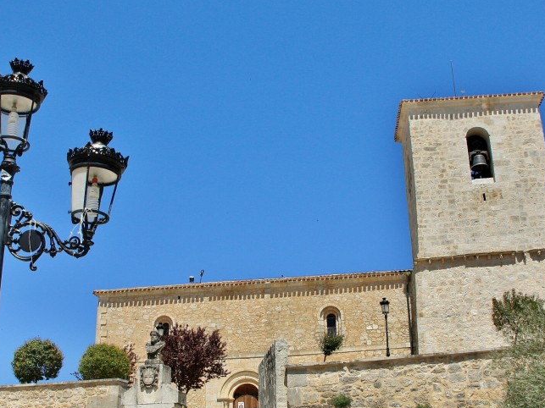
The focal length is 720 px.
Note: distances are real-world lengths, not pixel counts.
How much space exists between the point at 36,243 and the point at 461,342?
18.8 m

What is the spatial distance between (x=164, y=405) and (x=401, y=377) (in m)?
6.61

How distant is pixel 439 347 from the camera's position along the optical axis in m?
23.2

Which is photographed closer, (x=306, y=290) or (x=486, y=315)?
(x=486, y=315)

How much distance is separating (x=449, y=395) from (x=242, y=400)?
13.5 m

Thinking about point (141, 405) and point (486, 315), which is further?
point (486, 315)

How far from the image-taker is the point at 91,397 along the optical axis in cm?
1815

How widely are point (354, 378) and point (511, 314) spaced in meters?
7.73

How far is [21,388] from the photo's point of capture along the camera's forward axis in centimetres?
1876

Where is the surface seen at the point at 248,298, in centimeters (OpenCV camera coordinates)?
(-97, 389, 2946)

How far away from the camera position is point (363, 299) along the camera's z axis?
28.7m

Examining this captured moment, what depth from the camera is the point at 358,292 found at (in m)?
28.8

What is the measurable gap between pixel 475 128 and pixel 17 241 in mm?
22603

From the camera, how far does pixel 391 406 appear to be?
1649cm

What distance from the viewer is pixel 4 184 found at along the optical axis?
6598 mm

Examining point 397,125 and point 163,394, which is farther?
point 397,125

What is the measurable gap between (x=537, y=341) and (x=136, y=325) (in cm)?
1971

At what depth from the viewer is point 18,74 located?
22.6 feet

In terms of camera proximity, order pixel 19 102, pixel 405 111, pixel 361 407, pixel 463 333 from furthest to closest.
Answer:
pixel 405 111
pixel 463 333
pixel 361 407
pixel 19 102

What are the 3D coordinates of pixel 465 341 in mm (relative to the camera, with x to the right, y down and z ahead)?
(6271, 4469, 23092)

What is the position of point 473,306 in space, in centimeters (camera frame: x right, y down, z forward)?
(664, 338, 2357)

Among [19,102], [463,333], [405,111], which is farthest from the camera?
[405,111]

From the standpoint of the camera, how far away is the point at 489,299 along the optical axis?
77.3ft
